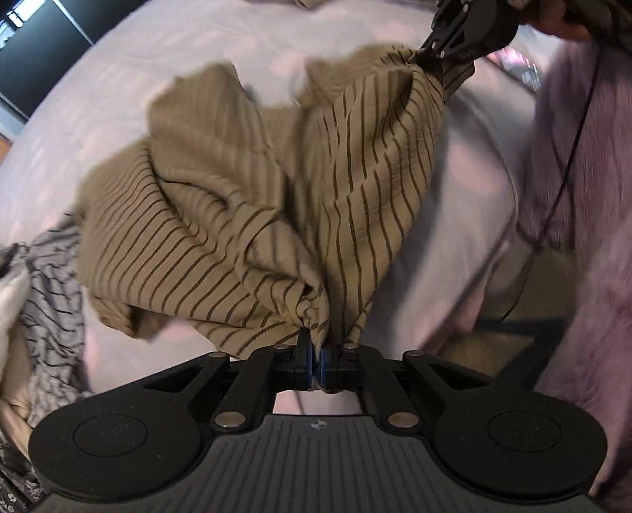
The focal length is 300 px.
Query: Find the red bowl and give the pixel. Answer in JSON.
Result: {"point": null}
Query: For the log: distance between the spot at pixel (119, 140) and the bed at (198, 43)? [centimetres] Roughly is fine. Answer in JSON.
Result: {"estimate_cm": 26}
